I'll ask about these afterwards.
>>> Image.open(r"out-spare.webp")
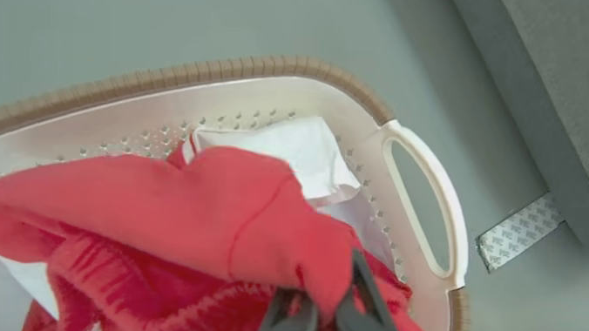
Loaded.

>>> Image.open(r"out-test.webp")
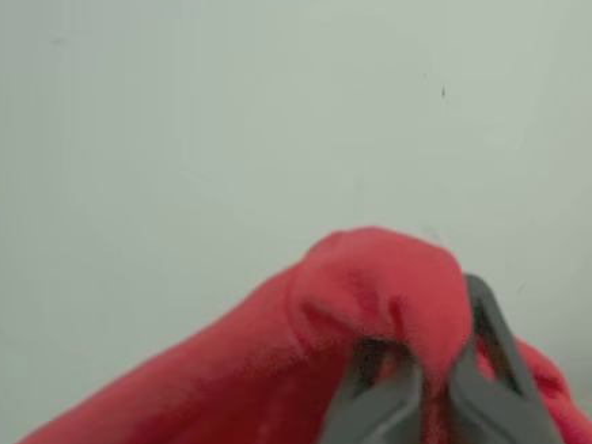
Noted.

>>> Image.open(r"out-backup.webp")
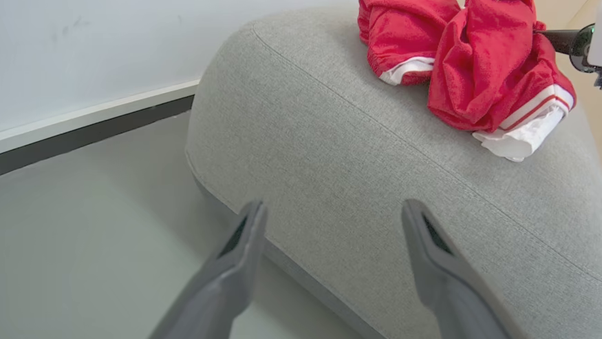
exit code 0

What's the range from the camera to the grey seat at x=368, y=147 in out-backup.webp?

about 34.2 centimetres

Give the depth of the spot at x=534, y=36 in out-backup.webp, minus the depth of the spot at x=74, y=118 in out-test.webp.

-26.1 centimetres

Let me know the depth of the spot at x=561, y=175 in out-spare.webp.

about 41.0 centimetres

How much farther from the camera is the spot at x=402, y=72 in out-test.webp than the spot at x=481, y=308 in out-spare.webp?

24.1 centimetres

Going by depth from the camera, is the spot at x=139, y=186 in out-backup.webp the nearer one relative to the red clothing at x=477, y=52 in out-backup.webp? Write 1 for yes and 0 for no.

0

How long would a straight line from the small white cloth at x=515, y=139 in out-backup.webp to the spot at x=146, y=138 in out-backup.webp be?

about 62.0 centimetres

